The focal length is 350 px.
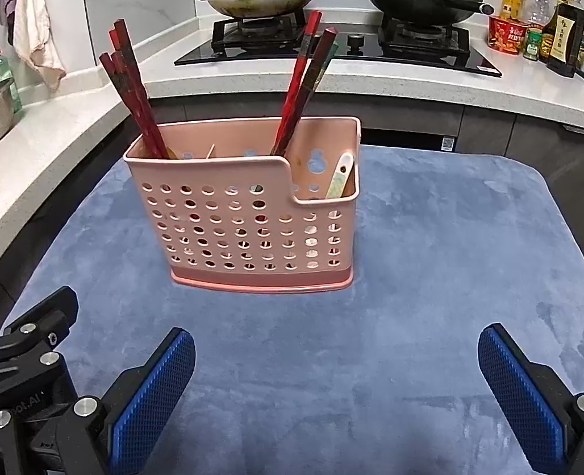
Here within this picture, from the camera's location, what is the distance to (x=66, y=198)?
50.6 centimetres

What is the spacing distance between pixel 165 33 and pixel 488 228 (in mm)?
1027

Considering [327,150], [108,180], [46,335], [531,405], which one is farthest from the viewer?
[108,180]

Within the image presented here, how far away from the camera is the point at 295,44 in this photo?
2.537ft

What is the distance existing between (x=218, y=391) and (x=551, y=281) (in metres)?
0.355

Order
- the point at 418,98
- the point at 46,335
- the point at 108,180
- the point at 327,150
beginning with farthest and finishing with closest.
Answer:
1. the point at 418,98
2. the point at 108,180
3. the point at 327,150
4. the point at 46,335

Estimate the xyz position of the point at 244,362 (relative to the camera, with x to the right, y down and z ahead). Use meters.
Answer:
(-0.042, 0.105, 0.285)

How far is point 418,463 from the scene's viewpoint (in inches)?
8.22

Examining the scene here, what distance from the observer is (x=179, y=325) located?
12.42 inches

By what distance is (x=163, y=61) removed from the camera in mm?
794

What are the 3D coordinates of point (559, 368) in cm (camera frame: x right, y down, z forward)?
(23.9, 12.3, 23.6)

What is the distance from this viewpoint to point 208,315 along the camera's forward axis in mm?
322

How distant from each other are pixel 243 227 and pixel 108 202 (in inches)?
11.48

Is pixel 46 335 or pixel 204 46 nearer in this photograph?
pixel 46 335

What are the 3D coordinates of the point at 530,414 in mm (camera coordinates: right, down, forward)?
(60, 47, 68)

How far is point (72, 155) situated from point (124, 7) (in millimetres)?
497

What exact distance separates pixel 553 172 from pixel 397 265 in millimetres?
616

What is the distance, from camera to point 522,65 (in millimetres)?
733

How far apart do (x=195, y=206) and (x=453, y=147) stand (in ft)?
1.996

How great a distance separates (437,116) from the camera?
63.8cm

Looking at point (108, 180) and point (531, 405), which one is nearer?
point (531, 405)

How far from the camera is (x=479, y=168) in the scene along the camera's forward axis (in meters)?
0.454

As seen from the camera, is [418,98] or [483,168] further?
[418,98]
